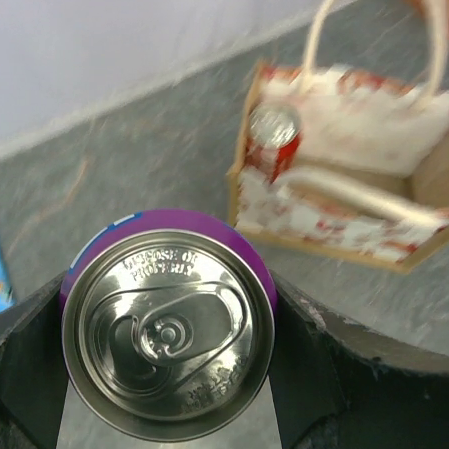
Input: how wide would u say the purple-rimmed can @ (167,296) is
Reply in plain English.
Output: The width across the purple-rimmed can @ (167,296) works out to 5.3 cm.
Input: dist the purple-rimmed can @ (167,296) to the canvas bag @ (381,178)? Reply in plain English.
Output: The distance of the purple-rimmed can @ (167,296) from the canvas bag @ (381,178) is about 47.9 cm.
